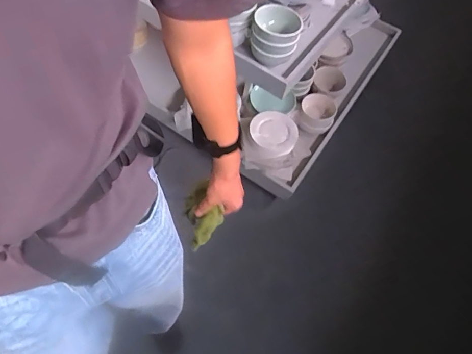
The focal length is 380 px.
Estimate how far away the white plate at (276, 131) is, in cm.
147.7
